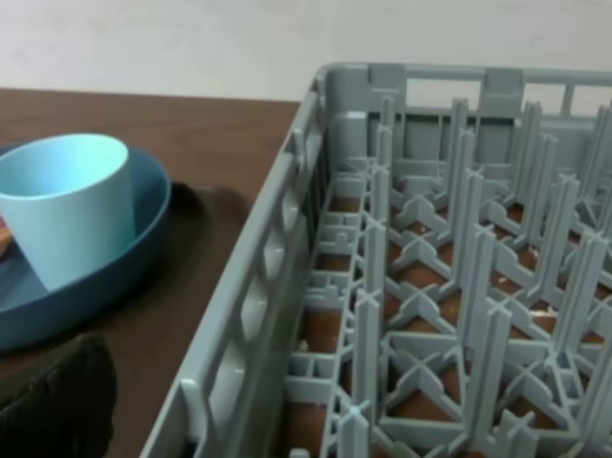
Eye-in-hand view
Prompt: Need to know: does aligning with the light blue cup require a leftward move of the jaws? Yes or no?
Response: Yes

Prompt: Distance from the jaw tips to the light blue cup along the approach axis? No need to be exact.
Response: Approx. 175 mm

Prompt: left or right of the gripper, the pegged grey rack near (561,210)?
Response: Right

Prompt: Tell me how much farther the gripper must advance to line up with the pegged grey rack. No need to be exact.
Response: Approx. 218 mm

